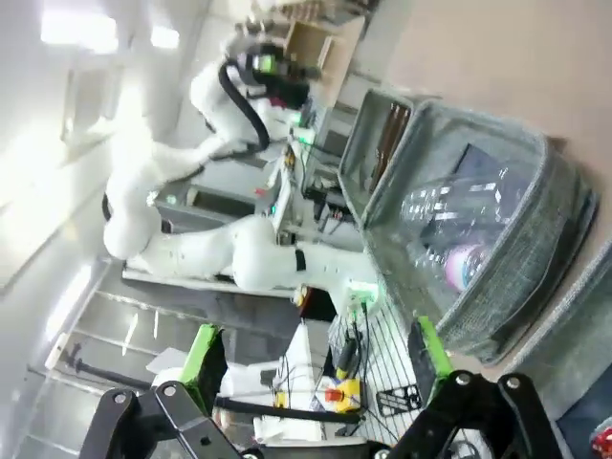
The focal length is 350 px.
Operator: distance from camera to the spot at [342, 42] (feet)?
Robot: 6.3
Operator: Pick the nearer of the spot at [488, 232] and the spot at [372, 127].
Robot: spot at [488, 232]
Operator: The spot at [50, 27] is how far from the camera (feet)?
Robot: 5.7
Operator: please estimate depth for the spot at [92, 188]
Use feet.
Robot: 10.3
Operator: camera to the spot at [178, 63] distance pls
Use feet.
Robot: 13.1
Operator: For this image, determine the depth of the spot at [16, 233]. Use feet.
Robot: 7.0
